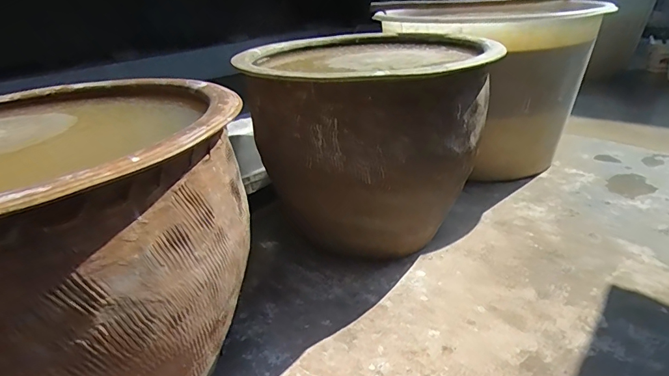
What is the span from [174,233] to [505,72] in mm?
1617

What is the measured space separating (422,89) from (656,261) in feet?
3.765

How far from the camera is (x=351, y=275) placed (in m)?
1.556

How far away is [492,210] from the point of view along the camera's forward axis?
1.937 metres

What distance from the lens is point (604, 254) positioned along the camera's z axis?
160.3 centimetres

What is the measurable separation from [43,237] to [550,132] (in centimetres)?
212.8

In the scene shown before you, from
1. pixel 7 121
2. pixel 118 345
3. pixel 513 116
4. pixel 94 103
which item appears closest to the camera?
pixel 118 345

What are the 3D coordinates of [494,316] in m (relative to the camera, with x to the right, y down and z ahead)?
(0.501, 0.401, 1.337)

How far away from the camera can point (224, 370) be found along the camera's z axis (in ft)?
3.890

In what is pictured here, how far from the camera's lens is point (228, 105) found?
2.853ft

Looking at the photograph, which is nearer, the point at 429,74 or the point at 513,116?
the point at 429,74

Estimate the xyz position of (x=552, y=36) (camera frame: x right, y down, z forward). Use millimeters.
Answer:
(890, -617, 1740)

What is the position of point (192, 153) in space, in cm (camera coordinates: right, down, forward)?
(-24.8, -6.1, 74.0)

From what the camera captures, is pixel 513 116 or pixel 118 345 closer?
pixel 118 345

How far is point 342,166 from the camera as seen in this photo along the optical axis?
128.1cm

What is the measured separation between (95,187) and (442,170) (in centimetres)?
104.1

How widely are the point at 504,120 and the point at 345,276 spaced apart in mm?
1075

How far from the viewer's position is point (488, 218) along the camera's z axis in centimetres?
187.2

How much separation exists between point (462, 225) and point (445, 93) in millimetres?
818

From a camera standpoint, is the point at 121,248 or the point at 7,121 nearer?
the point at 121,248

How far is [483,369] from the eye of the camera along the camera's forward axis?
1153 mm

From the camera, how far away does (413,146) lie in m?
1.226

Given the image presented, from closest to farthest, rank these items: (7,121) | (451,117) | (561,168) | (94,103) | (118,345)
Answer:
(118,345)
(7,121)
(94,103)
(451,117)
(561,168)
